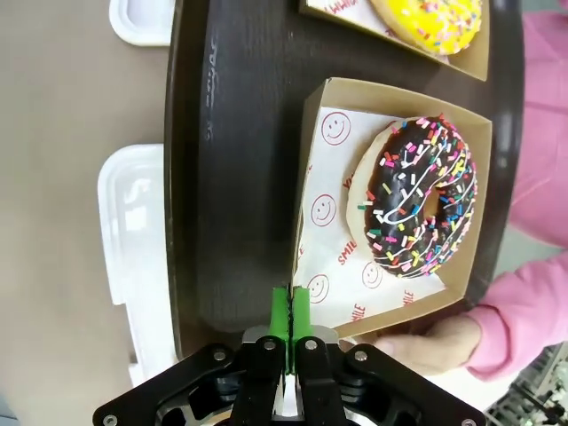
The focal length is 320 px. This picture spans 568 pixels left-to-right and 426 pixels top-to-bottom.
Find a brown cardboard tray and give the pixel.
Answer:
(469, 240)

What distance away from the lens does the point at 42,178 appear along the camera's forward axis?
28.5 cm

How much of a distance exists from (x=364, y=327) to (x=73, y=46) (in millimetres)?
385

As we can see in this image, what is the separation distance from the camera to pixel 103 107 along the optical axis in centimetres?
29.3

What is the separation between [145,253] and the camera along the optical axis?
1.143 ft

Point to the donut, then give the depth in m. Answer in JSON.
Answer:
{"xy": [414, 200], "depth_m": 0.161}

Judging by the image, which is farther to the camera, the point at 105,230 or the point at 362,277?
the point at 105,230

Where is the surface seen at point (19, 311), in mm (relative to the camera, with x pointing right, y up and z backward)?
(-348, -121, -306)

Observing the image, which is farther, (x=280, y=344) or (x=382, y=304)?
(x=382, y=304)

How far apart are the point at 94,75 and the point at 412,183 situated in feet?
1.07

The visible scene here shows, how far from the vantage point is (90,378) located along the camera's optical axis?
368 mm

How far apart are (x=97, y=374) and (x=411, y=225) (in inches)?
17.88

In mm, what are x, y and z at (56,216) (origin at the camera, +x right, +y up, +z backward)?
(-262, 3, -303)

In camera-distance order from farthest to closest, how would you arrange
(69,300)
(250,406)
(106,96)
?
(69,300), (106,96), (250,406)

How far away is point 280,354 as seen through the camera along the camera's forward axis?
10.2cm

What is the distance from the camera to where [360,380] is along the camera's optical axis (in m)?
0.09

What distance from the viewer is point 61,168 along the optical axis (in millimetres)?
292

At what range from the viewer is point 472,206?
18.2 cm

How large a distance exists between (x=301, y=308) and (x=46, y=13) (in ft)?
1.29
